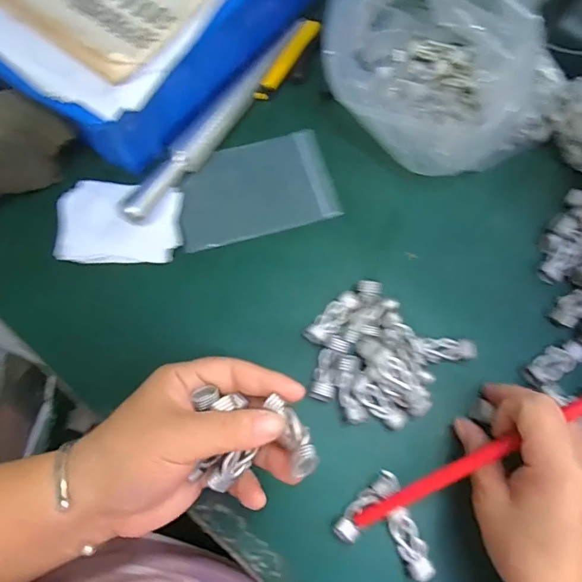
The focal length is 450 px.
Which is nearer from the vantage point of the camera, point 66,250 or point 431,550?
point 431,550

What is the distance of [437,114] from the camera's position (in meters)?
0.35

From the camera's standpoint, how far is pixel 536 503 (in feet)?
0.77

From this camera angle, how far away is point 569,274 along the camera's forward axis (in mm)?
344

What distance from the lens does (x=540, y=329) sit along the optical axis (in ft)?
1.11

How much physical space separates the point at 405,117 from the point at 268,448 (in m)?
0.26

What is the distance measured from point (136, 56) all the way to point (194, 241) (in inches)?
4.98

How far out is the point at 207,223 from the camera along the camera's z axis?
34.8 centimetres

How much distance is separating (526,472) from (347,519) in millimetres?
110

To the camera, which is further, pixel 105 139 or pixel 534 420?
pixel 105 139

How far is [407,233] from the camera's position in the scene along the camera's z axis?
1.164 ft

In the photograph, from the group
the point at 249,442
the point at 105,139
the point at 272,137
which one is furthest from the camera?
the point at 272,137

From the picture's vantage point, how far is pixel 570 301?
33.5 centimetres

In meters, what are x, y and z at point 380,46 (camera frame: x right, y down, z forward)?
(0.072, -0.198, 0.366)

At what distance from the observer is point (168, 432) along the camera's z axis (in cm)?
22.4

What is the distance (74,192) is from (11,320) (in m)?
0.11

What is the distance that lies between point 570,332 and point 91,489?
1.073 ft

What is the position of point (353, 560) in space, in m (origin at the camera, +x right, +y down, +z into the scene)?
(0.039, 0.169, 0.284)

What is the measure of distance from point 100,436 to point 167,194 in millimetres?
182

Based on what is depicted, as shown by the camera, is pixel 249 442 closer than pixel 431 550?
Yes

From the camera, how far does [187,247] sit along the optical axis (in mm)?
341

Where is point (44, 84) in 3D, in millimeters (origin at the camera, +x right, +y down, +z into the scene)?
(-147, -123, 270)

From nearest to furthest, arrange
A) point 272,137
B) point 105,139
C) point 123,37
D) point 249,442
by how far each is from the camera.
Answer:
point 249,442, point 123,37, point 105,139, point 272,137
